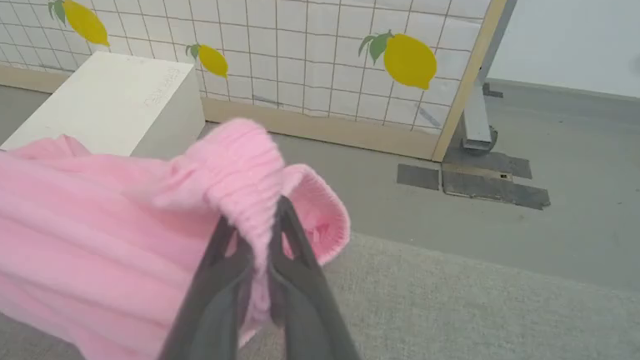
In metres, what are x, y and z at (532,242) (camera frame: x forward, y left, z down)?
(0.633, -0.289, 0.087)

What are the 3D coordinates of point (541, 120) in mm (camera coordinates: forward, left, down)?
(813, -390, -108)

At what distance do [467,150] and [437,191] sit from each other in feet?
0.365

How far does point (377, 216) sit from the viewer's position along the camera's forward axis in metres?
0.651

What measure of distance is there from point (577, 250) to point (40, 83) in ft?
3.310

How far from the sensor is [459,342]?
0.209 metres

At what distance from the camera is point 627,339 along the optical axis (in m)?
0.223

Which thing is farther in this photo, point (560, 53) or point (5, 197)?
point (560, 53)

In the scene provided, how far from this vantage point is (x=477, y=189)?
694 mm

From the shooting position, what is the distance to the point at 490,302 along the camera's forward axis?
0.746 feet

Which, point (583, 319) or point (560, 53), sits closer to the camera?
point (583, 319)

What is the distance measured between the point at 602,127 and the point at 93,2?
0.909 m

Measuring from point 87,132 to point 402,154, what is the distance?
0.515 m

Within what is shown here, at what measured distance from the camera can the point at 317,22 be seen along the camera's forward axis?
1.939 ft

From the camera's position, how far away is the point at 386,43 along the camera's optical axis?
59.8cm

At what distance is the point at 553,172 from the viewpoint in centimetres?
72.5

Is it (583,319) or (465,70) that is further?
(465,70)
